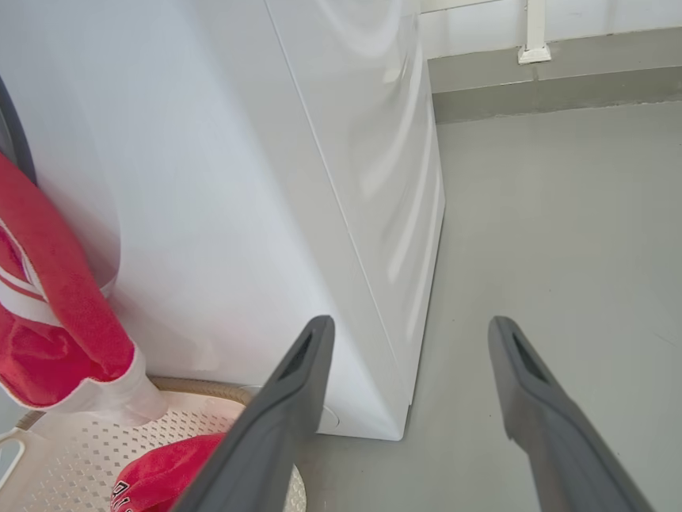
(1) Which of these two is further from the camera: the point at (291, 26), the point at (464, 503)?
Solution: The point at (464, 503).
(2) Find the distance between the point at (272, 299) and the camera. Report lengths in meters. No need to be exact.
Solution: ~0.25 metres.
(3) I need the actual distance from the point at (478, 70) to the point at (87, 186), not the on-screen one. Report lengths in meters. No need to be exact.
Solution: ~0.87 metres.
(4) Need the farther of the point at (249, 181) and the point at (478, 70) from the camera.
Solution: The point at (478, 70).
